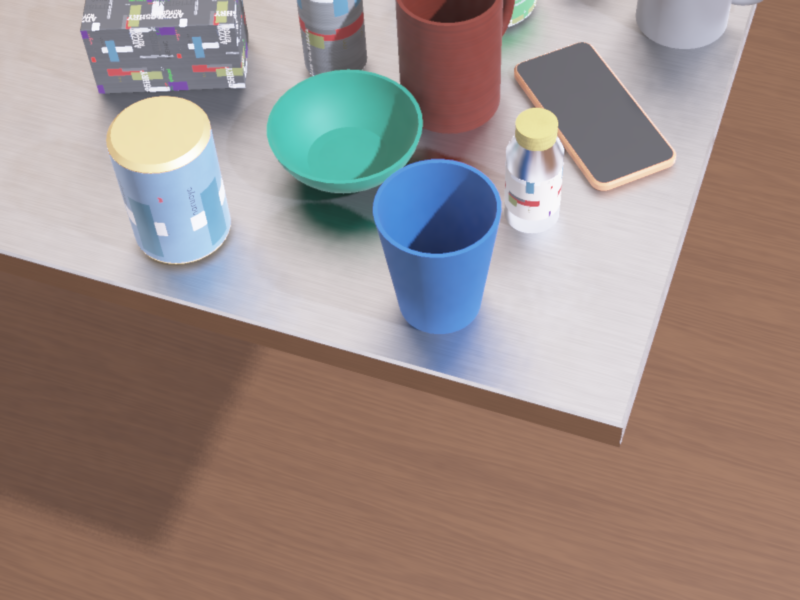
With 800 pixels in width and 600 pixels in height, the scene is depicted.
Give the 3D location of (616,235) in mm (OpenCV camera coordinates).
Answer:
(163, -49, 1030)

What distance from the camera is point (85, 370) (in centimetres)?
176.9

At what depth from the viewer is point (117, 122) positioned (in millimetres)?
969

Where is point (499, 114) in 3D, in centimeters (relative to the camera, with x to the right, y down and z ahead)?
(8.1, -15.1, 111.0)

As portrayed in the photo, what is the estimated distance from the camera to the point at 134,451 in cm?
169.3

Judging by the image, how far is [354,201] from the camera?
3.481 feet

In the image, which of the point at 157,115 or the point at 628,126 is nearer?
the point at 157,115

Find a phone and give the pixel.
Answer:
[595, 116]

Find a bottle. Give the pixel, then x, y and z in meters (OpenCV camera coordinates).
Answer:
(533,172), at (0.096, -0.092, 0.980)

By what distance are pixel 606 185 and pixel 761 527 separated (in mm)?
703

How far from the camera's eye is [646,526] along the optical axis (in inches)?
63.16

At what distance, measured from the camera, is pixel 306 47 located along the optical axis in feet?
3.671

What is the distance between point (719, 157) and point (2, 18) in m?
1.095

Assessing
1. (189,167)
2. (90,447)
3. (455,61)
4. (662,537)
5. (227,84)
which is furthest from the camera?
(90,447)

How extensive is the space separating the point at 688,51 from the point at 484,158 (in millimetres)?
209

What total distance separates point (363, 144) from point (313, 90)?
59 mm

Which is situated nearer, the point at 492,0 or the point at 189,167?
the point at 189,167

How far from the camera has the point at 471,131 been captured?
1.100 metres

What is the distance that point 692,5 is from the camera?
1109 millimetres
